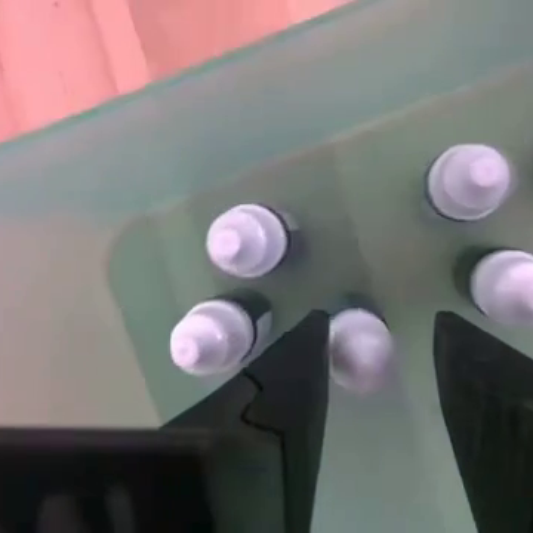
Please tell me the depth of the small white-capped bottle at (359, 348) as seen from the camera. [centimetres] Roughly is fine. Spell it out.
eleven centimetres
